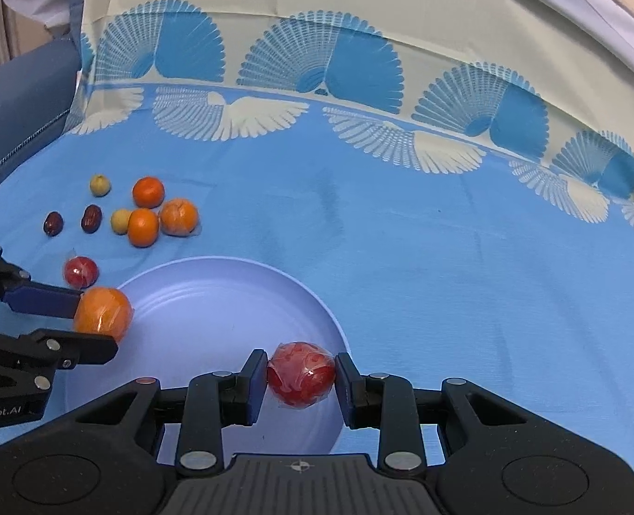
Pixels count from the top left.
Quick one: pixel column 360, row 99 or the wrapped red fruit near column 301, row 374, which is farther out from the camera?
Pixel column 360, row 99 is the more distant one.
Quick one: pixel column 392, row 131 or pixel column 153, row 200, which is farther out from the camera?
Pixel column 392, row 131 is the more distant one.
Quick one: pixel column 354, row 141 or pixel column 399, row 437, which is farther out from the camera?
Pixel column 354, row 141 is the more distant one.
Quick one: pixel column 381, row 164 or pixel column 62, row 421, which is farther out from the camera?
Pixel column 381, row 164 is the more distant one.
